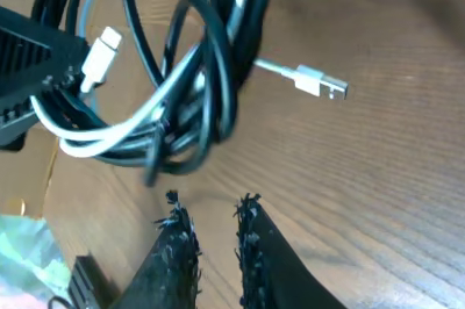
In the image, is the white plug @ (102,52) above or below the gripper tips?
Above
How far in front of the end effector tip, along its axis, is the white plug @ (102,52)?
Roughly 3.1 in
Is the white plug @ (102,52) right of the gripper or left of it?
Left
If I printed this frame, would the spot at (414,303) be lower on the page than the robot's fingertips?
Yes
